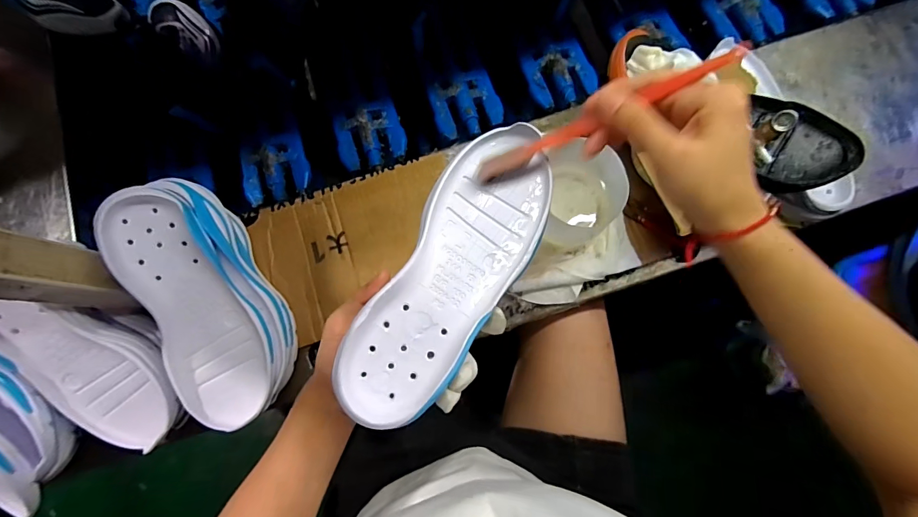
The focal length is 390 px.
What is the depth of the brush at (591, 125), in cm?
26.6
